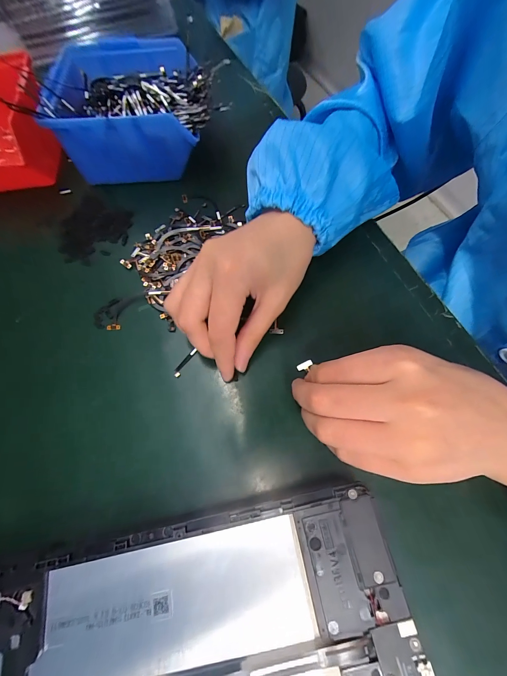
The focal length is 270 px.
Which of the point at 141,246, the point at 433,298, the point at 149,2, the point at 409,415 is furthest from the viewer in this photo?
the point at 149,2

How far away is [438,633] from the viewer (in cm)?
14.3

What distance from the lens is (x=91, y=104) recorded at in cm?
27.6

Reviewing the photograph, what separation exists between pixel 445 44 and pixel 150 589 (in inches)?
14.90

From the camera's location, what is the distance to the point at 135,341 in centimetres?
22.1

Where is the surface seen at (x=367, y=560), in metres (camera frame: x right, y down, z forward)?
(0.057, 0.111, 0.136)

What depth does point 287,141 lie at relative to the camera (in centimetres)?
18.2

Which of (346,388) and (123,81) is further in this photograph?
(123,81)

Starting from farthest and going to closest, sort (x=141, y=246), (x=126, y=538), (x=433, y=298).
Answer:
(x=141, y=246) > (x=433, y=298) > (x=126, y=538)

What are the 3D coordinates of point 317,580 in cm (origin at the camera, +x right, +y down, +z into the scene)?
(3.2, 12.0, 13.5)

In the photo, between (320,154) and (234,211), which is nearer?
(320,154)

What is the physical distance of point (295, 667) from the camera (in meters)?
0.122

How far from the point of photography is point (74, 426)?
0.654ft

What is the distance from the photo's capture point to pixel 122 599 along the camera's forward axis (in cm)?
13.7

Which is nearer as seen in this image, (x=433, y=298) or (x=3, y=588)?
(x=3, y=588)

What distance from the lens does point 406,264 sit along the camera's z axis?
0.764 feet

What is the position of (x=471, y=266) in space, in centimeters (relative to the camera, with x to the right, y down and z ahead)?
(19.1, -6.3, 23.8)

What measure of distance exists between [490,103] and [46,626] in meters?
0.407

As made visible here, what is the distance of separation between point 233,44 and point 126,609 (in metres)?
0.905

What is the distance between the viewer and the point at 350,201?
191 mm

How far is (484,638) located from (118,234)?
37.8cm

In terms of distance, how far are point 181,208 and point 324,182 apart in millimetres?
150

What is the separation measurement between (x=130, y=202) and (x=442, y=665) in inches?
15.75
